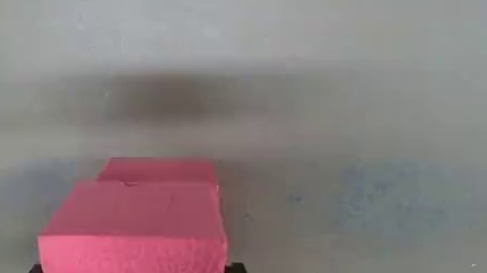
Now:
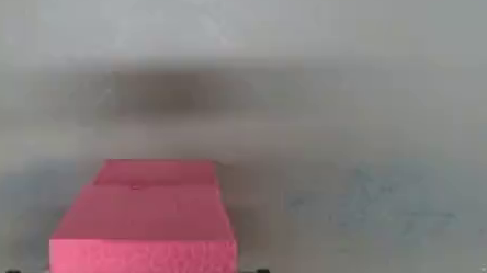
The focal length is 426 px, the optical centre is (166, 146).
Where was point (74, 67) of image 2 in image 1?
[77, 72]
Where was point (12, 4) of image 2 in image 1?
[18, 12]
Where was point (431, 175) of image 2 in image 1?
[425, 174]
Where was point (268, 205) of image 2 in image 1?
[266, 204]
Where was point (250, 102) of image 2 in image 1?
[248, 104]
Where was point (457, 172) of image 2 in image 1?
[451, 171]
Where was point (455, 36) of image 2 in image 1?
[446, 39]
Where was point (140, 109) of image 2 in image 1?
[142, 111]
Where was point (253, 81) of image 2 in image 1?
[251, 84]
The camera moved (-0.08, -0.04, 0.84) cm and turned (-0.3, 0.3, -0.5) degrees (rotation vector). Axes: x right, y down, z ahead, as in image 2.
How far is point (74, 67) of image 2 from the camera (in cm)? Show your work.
Match in image 1: (77, 72)
Lens distortion: small
Without the rotation = (77, 72) rotated by (0.3, -0.3, 0.5) degrees = (75, 69)
Disparity in y = 69 - 67 = 2 px, too small to triangulate
Depth by eye ~ 24.2 cm
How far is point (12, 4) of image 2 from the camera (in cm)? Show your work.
Match in image 1: (18, 12)
Lens distortion: small
Without the rotation = (18, 12) rotated by (0.3, -0.3, 0.5) degrees = (16, 8)
Disparity in x = 16 - 12 = 4 px, too small to triangulate
Depth by eye ~ 23.5 cm
